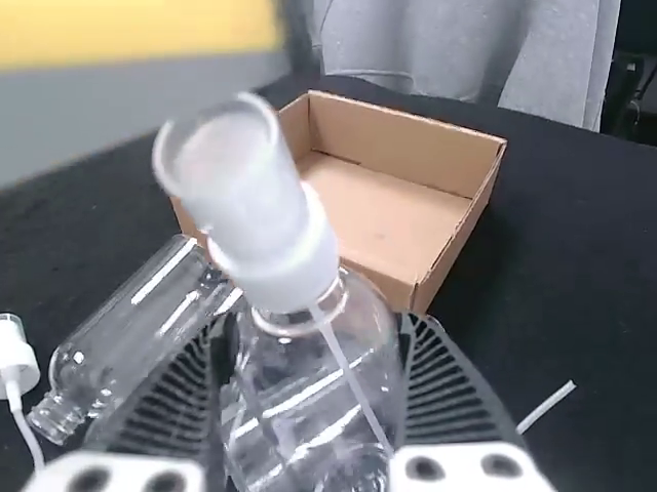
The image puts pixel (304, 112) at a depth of 35.3 centimeters.
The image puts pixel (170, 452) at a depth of 8.5 centimeters.
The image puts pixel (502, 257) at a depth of 28.6 centimeters.
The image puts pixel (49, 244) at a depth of 31.3 centimeters.
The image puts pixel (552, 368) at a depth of 23.1 centimeters.
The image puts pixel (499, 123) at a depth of 40.2 centimeters.
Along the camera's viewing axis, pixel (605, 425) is 20.9 centimeters out.
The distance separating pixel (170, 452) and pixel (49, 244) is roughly 27.9 centimeters.
